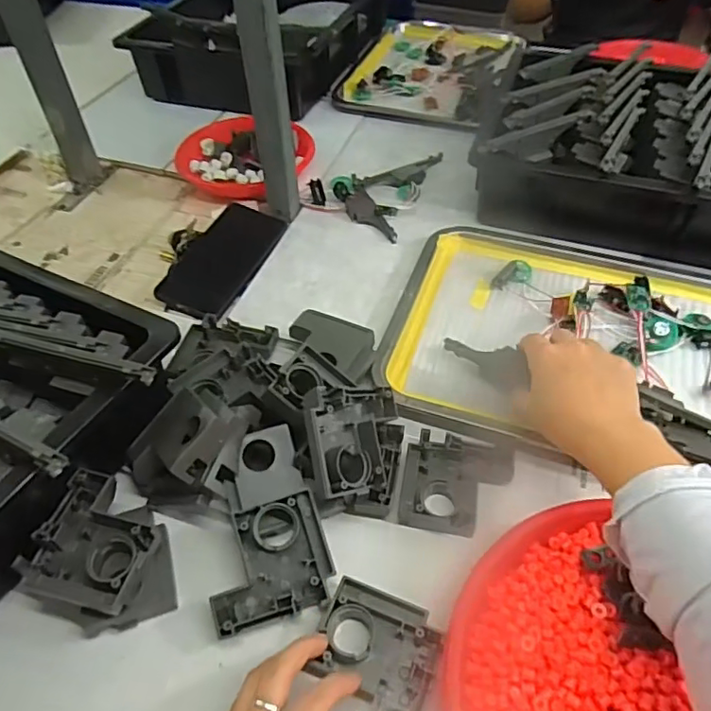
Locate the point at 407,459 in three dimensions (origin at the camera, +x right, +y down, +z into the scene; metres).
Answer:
(0.041, 0.083, 0.450)

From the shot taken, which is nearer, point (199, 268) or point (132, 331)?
point (132, 331)

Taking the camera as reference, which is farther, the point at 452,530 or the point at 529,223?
the point at 529,223

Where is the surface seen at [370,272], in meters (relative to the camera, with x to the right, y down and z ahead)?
(0.016, -0.091, 0.617)

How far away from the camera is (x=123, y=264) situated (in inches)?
25.97

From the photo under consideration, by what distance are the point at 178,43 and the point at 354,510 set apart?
0.758 metres

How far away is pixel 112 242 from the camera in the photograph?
26.84 inches

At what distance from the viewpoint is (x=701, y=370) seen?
0.514m

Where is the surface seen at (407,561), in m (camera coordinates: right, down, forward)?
(0.038, 0.149, 0.408)

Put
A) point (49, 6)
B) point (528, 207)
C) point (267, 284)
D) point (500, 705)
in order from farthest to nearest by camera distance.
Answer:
point (49, 6), point (528, 207), point (267, 284), point (500, 705)

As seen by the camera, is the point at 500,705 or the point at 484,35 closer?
the point at 500,705

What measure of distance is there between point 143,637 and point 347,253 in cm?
42.3

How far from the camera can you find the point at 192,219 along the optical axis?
2.285 feet

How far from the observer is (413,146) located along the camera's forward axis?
0.790 metres

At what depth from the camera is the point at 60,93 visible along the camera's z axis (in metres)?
0.679

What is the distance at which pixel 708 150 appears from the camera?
22.06 inches

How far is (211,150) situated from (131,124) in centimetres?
22.8

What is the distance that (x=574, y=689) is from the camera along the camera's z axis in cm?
32.9

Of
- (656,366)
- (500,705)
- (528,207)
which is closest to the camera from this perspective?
(500,705)

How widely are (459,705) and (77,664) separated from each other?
0.245 m

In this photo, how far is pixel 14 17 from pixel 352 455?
609 mm

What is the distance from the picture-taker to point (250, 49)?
530 mm

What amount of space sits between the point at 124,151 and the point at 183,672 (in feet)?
2.525
